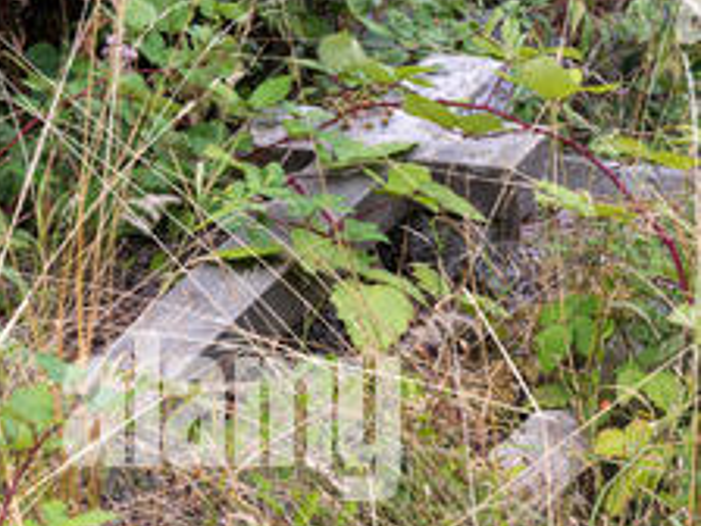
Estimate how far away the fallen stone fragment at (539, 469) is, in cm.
233.2
